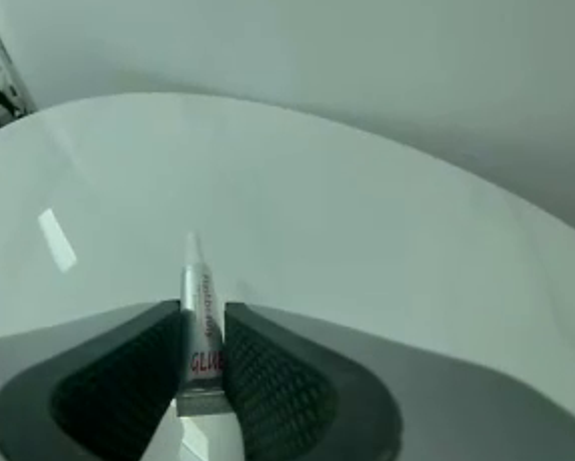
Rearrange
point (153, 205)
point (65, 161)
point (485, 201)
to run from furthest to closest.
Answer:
point (65, 161), point (153, 205), point (485, 201)

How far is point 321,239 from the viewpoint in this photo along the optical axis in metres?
0.186

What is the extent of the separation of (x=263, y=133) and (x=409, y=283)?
181 mm

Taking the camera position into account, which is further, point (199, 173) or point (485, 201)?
point (199, 173)

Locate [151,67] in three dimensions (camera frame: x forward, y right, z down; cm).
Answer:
(39.8, -21.0, -25.6)

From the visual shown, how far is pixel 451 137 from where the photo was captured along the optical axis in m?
0.215

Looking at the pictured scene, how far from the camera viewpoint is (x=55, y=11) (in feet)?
1.647

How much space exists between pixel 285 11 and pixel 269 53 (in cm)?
4.8

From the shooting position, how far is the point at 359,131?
25.1cm

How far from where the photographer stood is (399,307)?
15.3 cm

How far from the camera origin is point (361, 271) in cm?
16.9

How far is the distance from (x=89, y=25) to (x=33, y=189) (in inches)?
16.91

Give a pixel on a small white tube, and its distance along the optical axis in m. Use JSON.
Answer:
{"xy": [201, 339], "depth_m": 0.110}

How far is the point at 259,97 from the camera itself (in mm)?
307

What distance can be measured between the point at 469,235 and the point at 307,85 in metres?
0.182

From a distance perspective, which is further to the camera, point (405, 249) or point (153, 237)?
point (153, 237)

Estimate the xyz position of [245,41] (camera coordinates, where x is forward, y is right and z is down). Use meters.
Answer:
(0.262, -0.035, -0.187)

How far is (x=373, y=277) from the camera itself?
166 mm
